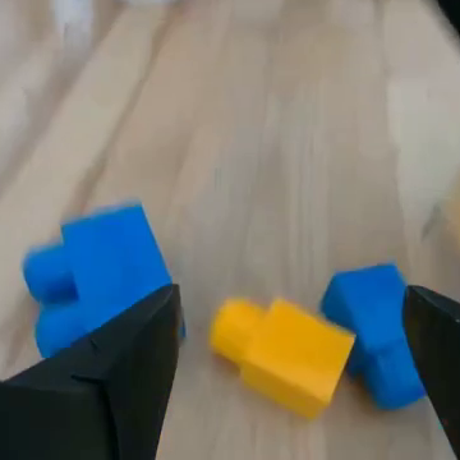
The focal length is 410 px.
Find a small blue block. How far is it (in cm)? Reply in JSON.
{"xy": [45, 267], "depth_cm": 17.3}
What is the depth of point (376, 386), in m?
0.17
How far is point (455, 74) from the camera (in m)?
0.36
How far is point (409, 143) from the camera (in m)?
0.29
